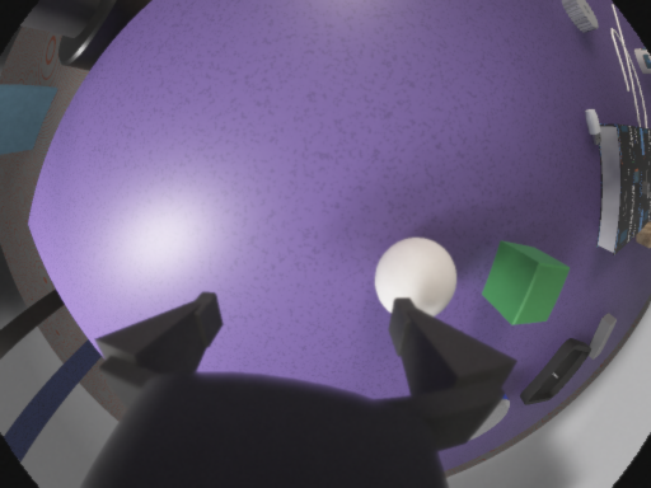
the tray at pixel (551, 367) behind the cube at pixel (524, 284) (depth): 7 cm
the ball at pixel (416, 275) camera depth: 9 cm
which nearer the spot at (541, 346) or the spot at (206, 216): the spot at (206, 216)
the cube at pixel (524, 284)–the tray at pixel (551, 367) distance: 22 cm
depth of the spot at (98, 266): 13 cm
